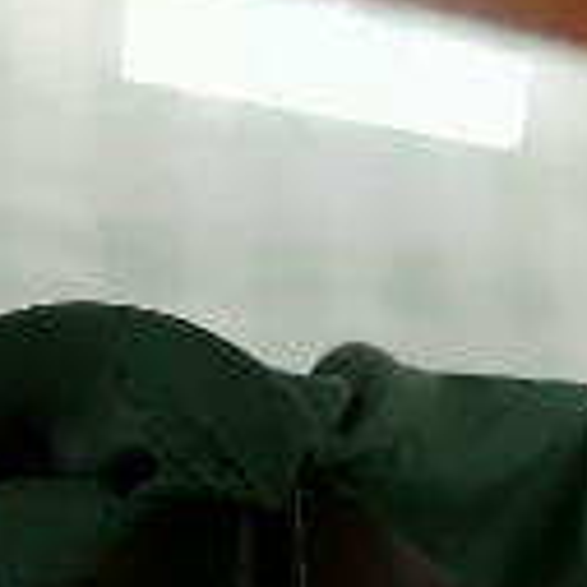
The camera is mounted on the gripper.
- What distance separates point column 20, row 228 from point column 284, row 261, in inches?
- Roughly 5.1 inches in a straight line.
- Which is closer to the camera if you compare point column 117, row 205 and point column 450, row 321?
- That's point column 117, row 205.
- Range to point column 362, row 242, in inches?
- It's about 22.3 inches away.
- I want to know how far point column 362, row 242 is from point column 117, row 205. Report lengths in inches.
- roughly 5.2 inches
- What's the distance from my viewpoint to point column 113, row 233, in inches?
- Its depth is about 19.6 inches.
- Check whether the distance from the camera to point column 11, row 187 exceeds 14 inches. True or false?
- True
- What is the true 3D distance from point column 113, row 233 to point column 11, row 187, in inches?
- The distance is about 1.9 inches.
